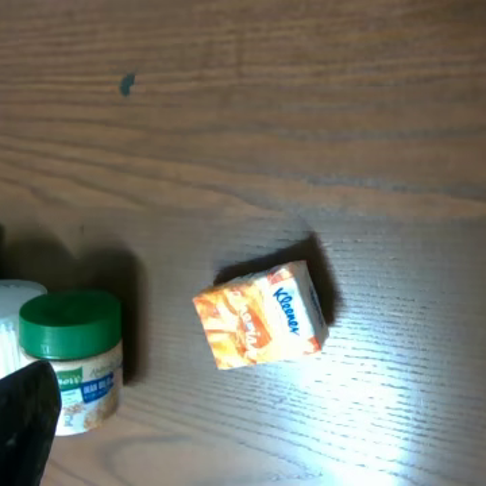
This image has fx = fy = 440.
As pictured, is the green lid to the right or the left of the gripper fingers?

Left

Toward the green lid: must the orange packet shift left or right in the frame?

Left

